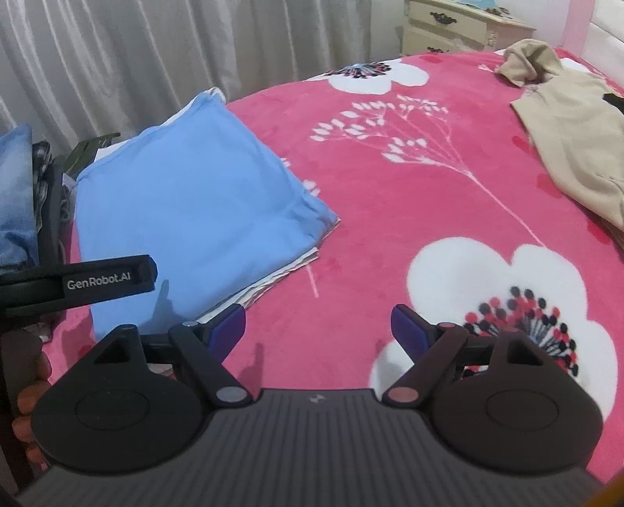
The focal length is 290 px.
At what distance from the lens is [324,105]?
0.389 m

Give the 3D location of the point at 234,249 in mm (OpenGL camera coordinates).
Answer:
(-74, -1, -249)

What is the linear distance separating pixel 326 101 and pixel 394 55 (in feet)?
4.326

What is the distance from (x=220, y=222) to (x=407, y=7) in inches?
56.82

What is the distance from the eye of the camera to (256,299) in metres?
0.235

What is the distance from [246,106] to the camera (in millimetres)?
410

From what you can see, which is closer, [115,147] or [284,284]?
[284,284]

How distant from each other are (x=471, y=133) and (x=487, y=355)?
34.4 cm

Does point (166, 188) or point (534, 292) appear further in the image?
point (166, 188)

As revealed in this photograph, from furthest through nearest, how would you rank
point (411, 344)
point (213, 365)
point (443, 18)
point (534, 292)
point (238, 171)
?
point (443, 18)
point (238, 171)
point (534, 292)
point (411, 344)
point (213, 365)

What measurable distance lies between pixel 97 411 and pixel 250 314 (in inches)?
7.48

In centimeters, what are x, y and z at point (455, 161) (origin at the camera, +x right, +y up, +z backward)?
(15.7, 9.9, -29.6)

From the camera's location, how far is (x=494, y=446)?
3.6 centimetres

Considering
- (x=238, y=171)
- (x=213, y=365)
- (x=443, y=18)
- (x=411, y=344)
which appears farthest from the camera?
(x=443, y=18)

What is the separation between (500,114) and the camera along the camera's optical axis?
0.355 metres

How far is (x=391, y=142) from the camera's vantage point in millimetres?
323

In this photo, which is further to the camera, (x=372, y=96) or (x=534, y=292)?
(x=372, y=96)

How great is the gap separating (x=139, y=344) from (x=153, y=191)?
0.883 ft

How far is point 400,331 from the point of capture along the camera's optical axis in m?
0.116

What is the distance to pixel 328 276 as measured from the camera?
0.779ft

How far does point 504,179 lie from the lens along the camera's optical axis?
0.894 feet

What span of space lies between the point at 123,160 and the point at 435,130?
42.0cm

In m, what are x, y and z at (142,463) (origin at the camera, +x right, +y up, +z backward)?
(-0.030, -0.037, -0.032)
